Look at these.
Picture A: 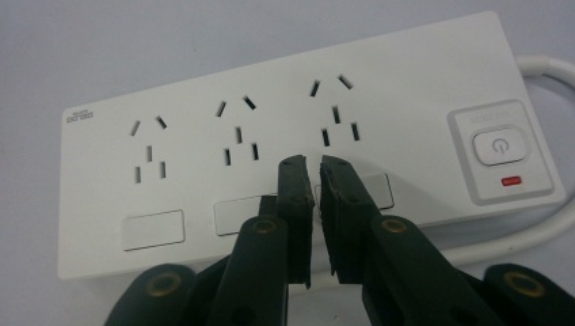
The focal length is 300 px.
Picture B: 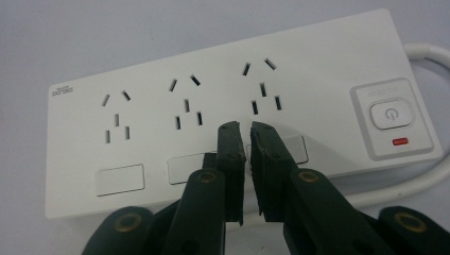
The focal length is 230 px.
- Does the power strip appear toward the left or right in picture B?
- right
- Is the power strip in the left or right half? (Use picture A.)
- right
